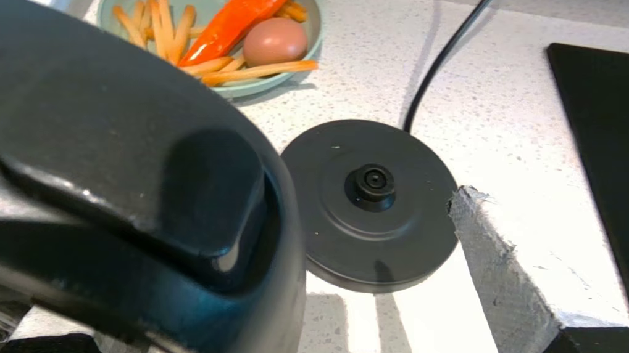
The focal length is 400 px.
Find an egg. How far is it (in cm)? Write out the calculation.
Pixel: (274, 41)
Endpoints: (242, 45), (307, 36)
Apparent size = sqrt((307 - 242)^2 + (45 - 36)^2) = 66 px
Physical size: about 5.6 cm
Distance from the camera = focal length * physical size / apparent size = 400 * 5.6 / 66 = 33.9 cm
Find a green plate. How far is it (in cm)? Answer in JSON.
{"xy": [276, 81], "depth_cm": 32.6}
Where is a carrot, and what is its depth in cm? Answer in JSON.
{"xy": [233, 22], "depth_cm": 33.9}
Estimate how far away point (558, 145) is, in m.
0.34
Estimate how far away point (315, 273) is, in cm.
27.0
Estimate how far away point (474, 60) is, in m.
0.39
